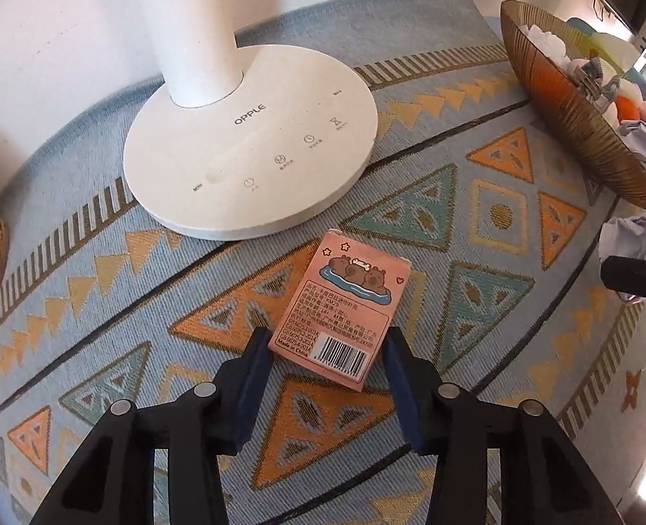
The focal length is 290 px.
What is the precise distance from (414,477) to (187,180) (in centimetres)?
18.3

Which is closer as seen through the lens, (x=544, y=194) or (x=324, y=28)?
(x=544, y=194)

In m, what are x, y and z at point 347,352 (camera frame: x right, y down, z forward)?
(0.009, 0.035, 0.109)

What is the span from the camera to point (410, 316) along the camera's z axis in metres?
0.13

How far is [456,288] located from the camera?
0.14 meters

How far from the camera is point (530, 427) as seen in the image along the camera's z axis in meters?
0.06

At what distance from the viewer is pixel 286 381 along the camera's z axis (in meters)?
0.12

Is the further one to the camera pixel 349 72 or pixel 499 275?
pixel 349 72

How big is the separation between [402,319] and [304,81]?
14.9cm

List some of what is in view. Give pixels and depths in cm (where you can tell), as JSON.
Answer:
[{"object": "patterned cloth", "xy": [424, 489], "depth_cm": 10.5}, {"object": "bowl", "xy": [567, 131]}, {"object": "pink card box", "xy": [336, 313], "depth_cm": 11.4}]

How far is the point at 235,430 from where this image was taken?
68mm

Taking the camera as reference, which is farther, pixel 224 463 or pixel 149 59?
pixel 149 59

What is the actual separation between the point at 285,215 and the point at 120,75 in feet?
0.61

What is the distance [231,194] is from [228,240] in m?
0.02

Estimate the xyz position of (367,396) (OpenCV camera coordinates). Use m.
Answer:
(0.020, 0.060, 0.120)

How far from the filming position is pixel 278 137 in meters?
0.14

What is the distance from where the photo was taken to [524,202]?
0.514ft

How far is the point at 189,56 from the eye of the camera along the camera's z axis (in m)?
0.12
